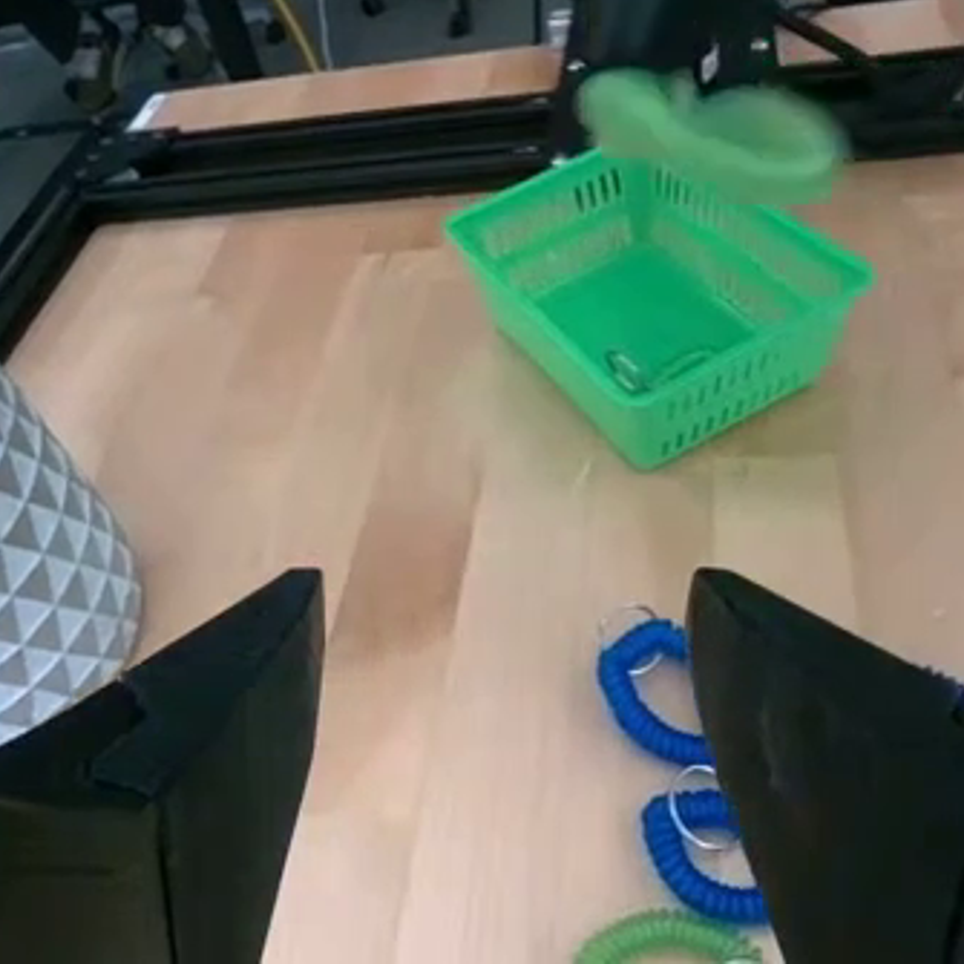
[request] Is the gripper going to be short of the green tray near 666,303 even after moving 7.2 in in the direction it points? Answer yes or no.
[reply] Yes
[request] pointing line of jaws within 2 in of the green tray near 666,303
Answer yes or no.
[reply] No
